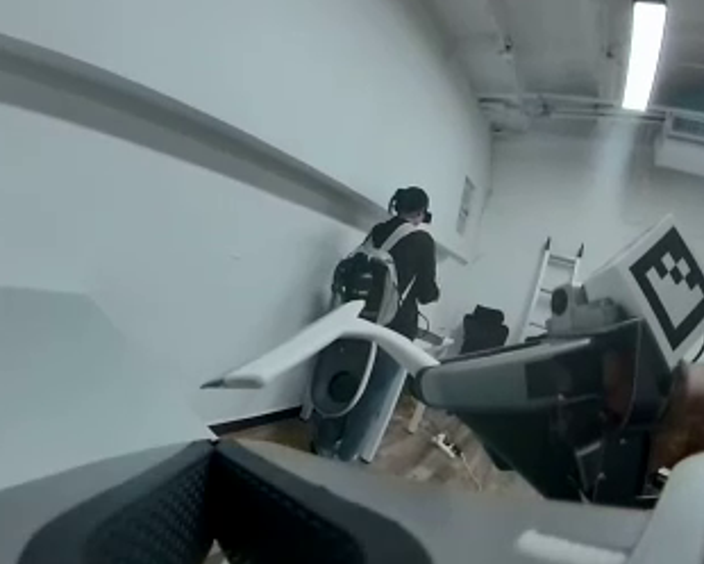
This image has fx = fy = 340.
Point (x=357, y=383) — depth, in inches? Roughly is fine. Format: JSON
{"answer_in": 69}
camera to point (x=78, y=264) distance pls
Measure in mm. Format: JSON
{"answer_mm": 880}
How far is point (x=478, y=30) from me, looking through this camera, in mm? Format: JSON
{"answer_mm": 2453}
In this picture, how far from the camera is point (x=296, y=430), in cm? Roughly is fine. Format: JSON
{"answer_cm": 207}
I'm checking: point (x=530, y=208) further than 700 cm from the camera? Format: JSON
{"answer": false}
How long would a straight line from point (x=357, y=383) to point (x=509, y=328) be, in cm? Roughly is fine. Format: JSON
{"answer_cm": 277}
